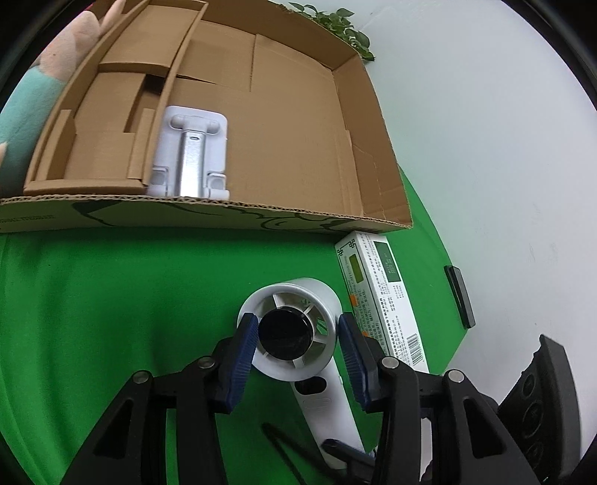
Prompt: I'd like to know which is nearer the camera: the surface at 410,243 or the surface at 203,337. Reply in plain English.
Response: The surface at 203,337 is nearer the lens.

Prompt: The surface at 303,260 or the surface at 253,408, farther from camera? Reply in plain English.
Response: The farther one is the surface at 303,260.

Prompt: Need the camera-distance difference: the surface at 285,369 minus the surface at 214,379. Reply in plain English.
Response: Approximately 5.0 centimeters.

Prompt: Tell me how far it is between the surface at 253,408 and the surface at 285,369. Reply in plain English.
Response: approx 4.8 centimeters

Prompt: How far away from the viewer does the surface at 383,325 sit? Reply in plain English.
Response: Its depth is about 19.8 centimeters.

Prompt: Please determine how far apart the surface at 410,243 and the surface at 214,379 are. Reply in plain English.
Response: Roughly 41.8 centimeters in a straight line.

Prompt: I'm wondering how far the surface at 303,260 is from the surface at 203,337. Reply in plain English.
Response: It's about 11.9 centimeters.

